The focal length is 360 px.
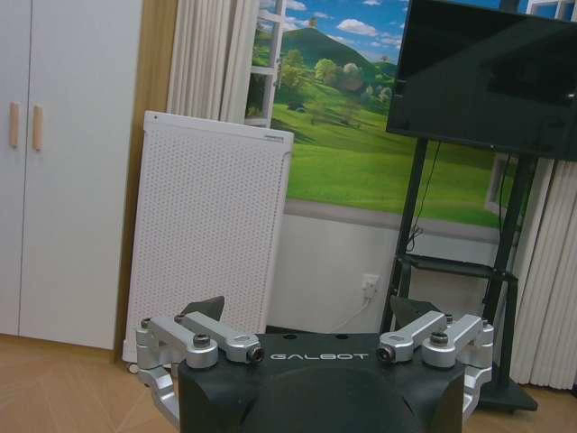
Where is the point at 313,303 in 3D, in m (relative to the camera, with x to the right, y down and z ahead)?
(0.130, 0.453, 1.951)

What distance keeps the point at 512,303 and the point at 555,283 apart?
304 millimetres

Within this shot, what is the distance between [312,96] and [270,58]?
285 millimetres

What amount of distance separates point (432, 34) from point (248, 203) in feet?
3.461

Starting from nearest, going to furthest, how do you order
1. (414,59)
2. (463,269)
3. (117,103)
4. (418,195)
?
(117,103), (414,59), (463,269), (418,195)

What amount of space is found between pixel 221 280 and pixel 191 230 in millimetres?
225

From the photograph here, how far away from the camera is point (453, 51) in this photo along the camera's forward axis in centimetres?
149.6

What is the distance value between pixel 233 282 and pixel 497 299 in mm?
1346

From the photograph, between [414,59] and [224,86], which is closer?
[414,59]

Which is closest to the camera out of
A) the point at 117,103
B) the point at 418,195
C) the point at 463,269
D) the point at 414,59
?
the point at 117,103

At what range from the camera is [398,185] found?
184.2 centimetres

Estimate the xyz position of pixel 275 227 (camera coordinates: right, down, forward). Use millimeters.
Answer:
(-54, 25, 1349)

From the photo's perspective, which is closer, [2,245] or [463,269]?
[2,245]

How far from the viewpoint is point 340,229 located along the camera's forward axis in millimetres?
1886

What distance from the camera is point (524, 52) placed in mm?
1506

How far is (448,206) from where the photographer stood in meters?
1.851

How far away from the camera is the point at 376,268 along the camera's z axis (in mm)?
1910

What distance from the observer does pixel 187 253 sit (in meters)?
1.378

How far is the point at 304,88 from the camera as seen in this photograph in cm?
178.6

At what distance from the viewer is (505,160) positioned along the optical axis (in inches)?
70.84

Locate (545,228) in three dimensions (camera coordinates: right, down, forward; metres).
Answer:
(1.246, 0.037, 1.707)

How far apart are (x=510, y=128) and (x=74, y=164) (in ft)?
6.004

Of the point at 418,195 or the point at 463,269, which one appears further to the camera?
the point at 418,195
